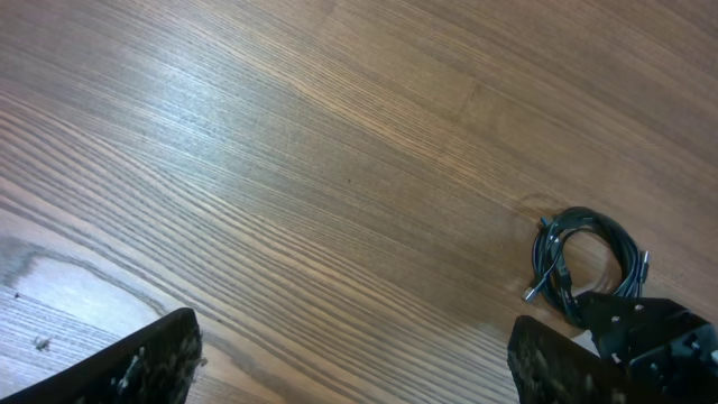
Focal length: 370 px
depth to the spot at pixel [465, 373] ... 14 inches
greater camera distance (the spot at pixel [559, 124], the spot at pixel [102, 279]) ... the spot at pixel [559, 124]
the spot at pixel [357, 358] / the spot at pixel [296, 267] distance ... 4 inches
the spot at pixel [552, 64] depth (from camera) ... 15 inches
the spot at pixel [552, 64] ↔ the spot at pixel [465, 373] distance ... 13 inches
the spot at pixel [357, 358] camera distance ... 14 inches
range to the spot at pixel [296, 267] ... 14 inches
